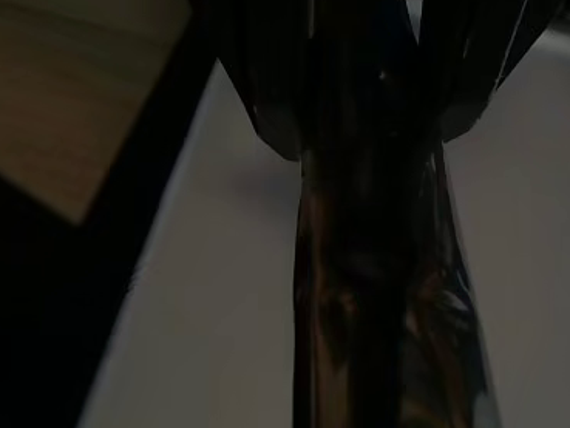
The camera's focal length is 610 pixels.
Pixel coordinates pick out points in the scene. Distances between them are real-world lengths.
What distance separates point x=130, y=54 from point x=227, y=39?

About 80.5cm

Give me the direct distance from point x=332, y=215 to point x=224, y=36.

About 2.6cm

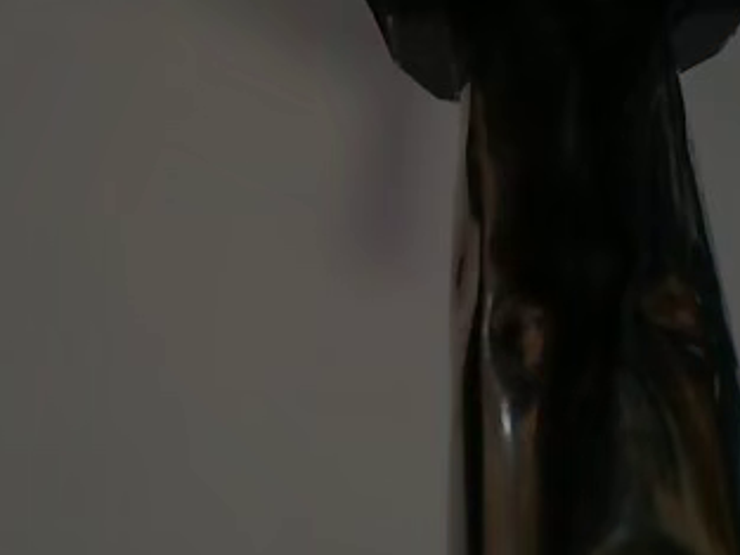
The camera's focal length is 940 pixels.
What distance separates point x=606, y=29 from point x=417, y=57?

About 2.0cm

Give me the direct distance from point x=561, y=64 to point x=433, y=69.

About 1.7cm

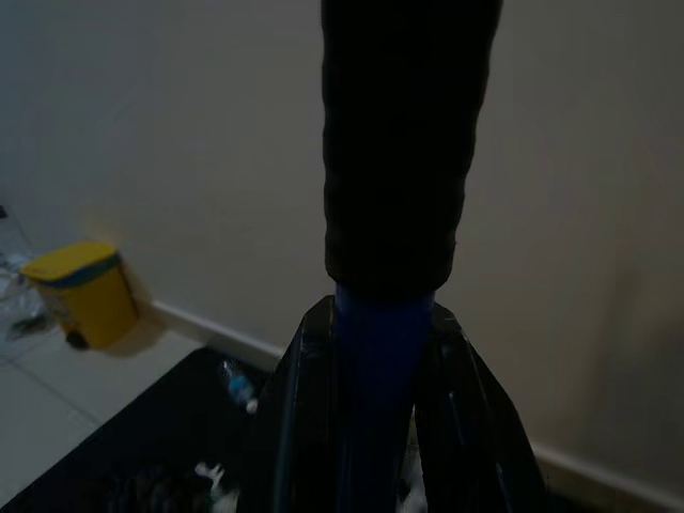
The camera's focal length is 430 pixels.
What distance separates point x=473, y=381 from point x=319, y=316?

About 3.1cm

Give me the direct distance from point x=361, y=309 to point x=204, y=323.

About 107.8cm

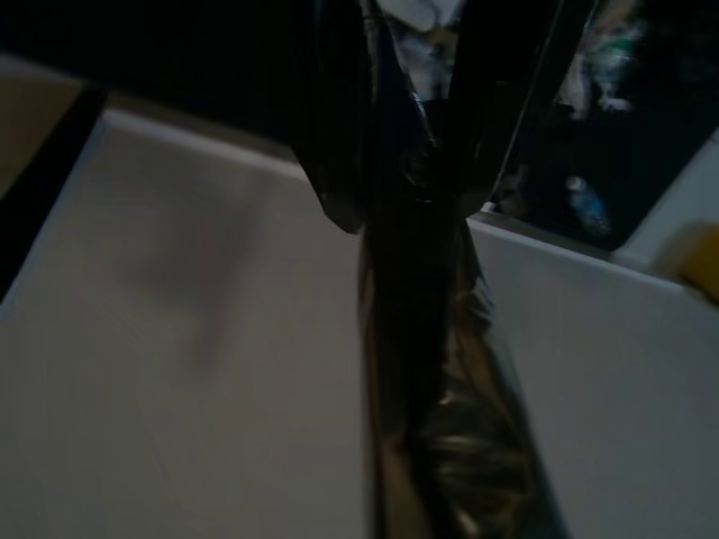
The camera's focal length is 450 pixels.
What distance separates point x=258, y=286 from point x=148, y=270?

About 9.3cm

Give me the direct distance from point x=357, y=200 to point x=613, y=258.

About 106.4cm

